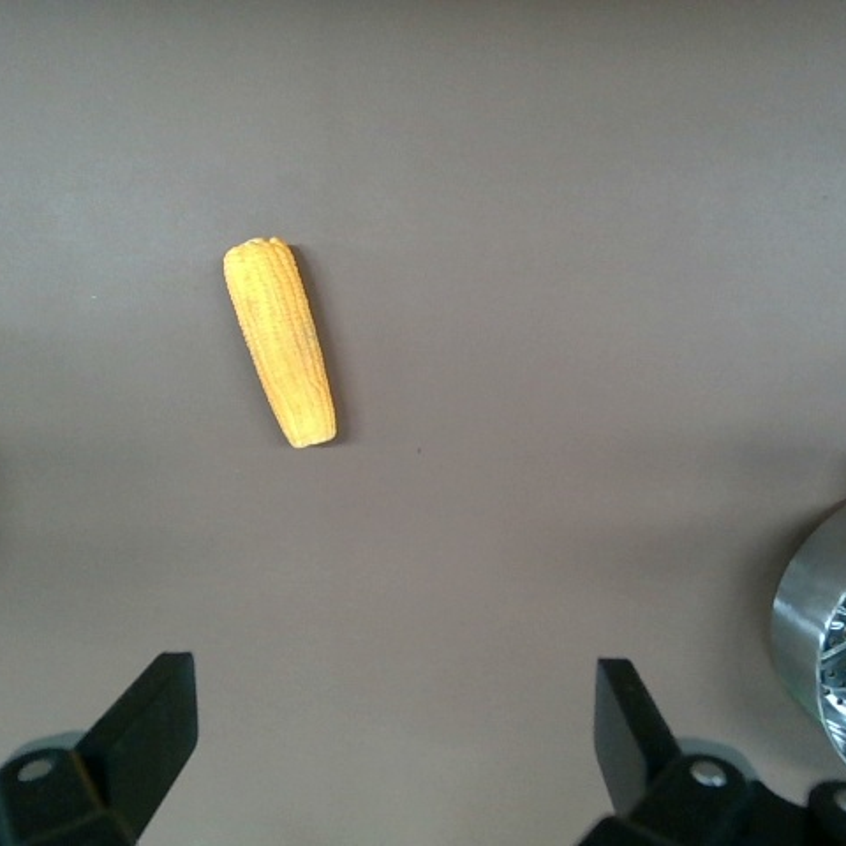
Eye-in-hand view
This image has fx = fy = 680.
From the viewpoint of this photo, the corn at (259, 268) is 48 centimetres away.
To aim the arm at the corn, jog it 12 centimetres left and 13 centimetres up.
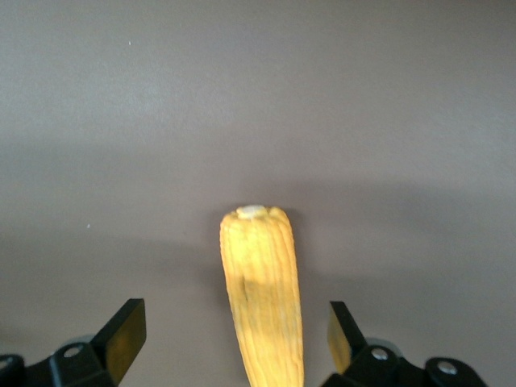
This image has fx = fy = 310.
From the viewpoint of this photo, the corn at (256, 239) is 20 centimetres away.
